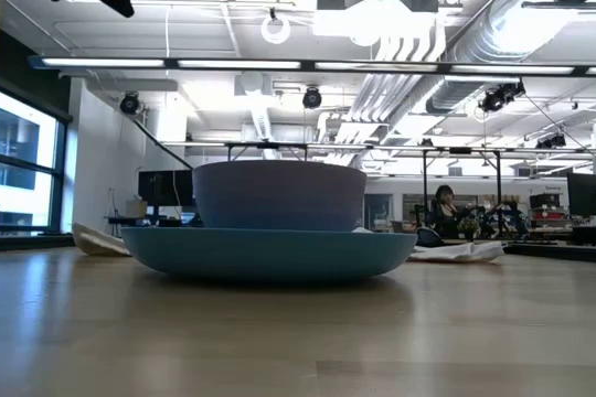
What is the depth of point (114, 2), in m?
0.46
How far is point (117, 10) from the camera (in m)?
0.47
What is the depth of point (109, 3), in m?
0.46
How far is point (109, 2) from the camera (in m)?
0.46
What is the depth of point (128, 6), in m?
0.47
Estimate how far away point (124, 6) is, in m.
0.46
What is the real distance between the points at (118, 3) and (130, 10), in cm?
1.6
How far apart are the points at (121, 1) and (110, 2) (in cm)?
1.4
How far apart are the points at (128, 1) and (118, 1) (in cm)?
1.4
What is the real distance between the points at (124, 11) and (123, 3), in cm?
0.9
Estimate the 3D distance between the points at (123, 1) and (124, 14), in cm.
1.6
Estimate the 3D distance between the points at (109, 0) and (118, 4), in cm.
1.3
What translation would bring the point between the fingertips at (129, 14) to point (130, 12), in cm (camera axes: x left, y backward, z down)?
-0.3, 0.4, -0.1
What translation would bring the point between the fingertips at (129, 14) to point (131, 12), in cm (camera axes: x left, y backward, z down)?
-0.4, 0.2, -0.2
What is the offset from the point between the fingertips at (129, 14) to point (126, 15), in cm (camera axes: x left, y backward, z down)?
0.3, 0.3, 0.3
